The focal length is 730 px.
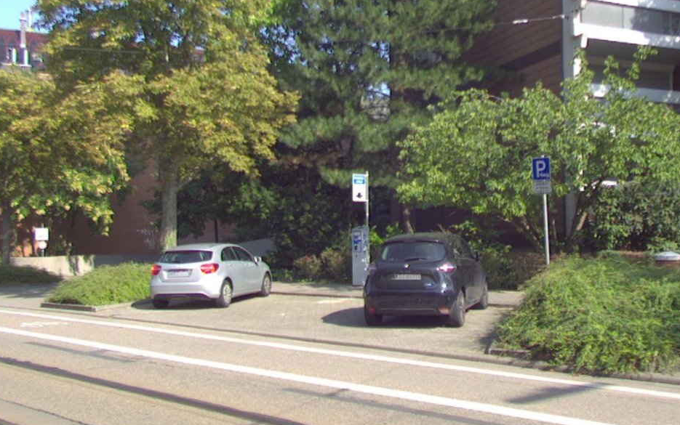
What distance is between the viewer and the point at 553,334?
866 cm

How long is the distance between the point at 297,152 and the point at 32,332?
40.2 feet

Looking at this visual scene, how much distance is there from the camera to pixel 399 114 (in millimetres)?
23500

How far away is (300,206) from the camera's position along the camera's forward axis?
23.4m

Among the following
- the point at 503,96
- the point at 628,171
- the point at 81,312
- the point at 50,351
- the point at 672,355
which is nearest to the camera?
the point at 672,355

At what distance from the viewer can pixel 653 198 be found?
18.0m

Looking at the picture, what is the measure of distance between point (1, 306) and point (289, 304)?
858 centimetres

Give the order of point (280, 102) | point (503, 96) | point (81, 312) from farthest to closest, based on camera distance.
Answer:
point (280, 102) > point (503, 96) > point (81, 312)

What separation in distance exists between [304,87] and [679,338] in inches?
677

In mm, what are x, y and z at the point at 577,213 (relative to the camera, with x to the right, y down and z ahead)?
(6023, 19, 18105)

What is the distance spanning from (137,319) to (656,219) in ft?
40.8

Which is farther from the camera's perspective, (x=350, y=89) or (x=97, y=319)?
(x=350, y=89)

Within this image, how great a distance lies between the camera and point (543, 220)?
1805 centimetres

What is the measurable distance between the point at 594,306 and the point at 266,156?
1395cm

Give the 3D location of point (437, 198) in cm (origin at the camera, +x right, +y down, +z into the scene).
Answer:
(240, -32, 1762)

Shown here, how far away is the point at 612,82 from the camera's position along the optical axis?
18772mm

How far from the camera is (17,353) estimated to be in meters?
10.5

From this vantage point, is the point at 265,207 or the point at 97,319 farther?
the point at 265,207

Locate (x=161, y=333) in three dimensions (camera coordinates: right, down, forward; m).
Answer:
(-3.11, 2.07, 12.91)

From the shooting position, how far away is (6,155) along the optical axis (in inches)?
1041

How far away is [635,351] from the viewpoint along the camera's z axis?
7.94 m

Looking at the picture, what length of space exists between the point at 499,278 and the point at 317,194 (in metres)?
9.00

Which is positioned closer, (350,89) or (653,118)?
(653,118)
